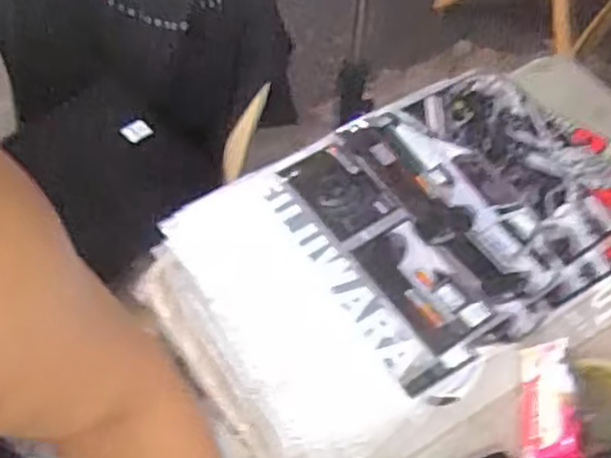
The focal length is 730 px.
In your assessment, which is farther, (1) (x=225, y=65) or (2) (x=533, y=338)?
(1) (x=225, y=65)

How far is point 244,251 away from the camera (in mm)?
760

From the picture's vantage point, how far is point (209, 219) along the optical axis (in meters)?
0.78

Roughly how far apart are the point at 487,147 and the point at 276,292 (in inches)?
12.17

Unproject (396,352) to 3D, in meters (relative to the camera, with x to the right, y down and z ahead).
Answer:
(0.089, 0.120, 0.698)

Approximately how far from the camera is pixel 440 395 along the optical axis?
679 mm

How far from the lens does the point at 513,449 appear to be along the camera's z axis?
2.115 feet

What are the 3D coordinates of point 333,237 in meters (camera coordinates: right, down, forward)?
(0.030, 0.009, 0.766)

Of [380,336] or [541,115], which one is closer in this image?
[380,336]

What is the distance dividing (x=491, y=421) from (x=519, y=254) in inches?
7.70

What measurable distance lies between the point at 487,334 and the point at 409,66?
5.329 feet

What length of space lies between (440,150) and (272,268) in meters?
0.25

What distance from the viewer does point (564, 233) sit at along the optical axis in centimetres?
78.9

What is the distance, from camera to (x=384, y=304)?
2.383ft

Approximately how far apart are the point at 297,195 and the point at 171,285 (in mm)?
174

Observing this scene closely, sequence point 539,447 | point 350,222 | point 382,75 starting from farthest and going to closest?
point 382,75
point 350,222
point 539,447

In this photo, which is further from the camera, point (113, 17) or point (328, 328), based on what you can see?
point (113, 17)

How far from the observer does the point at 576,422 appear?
625 millimetres

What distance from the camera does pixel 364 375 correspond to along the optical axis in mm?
684

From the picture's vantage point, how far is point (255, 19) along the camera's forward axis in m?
1.03

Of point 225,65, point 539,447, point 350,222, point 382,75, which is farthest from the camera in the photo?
point 382,75

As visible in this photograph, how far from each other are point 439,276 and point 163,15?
0.60 metres

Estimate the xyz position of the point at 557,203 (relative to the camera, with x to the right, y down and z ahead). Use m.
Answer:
(0.282, -0.028, 0.810)
